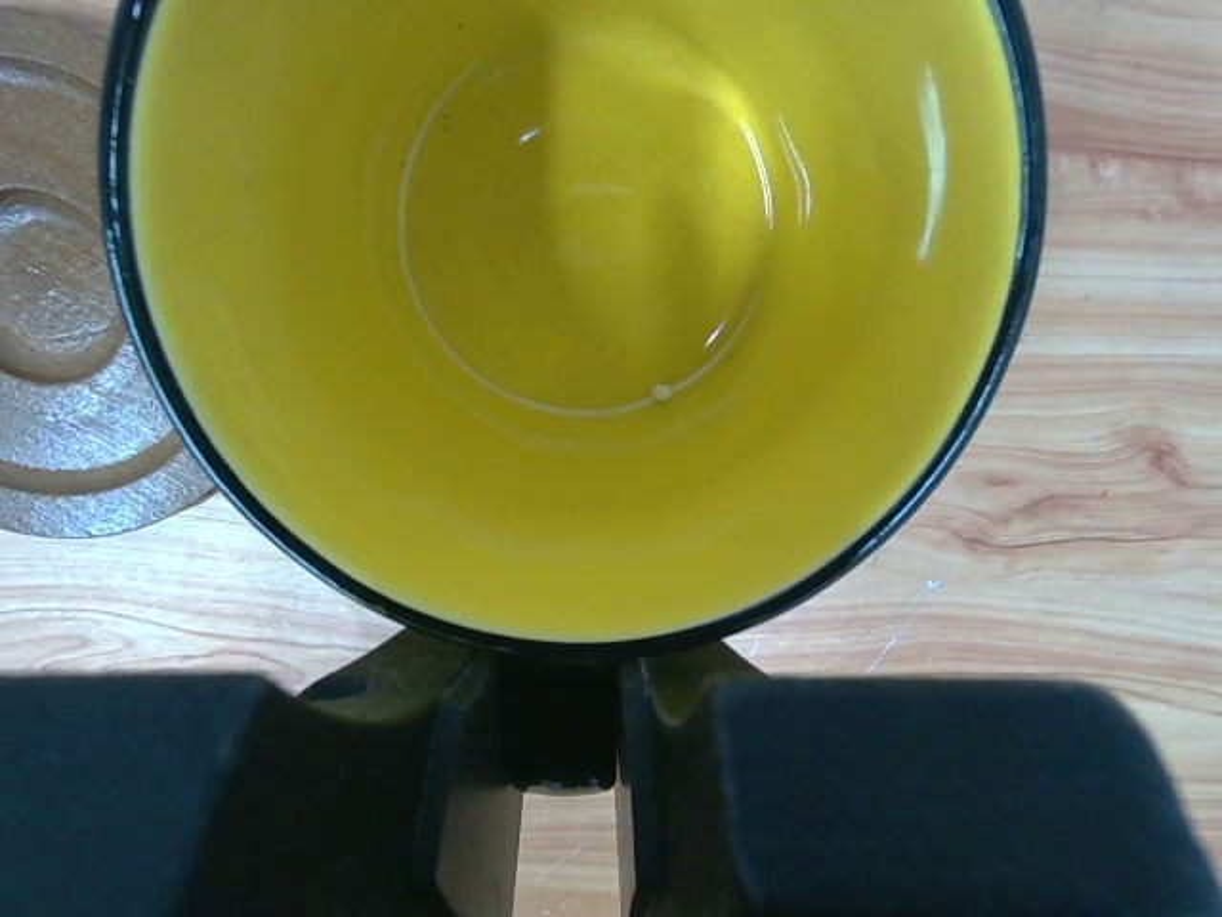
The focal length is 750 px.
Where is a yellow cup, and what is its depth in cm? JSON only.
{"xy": [579, 319], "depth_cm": 13.6}
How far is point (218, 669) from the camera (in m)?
0.19
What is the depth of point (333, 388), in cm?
9.4
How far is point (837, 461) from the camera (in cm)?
8.4
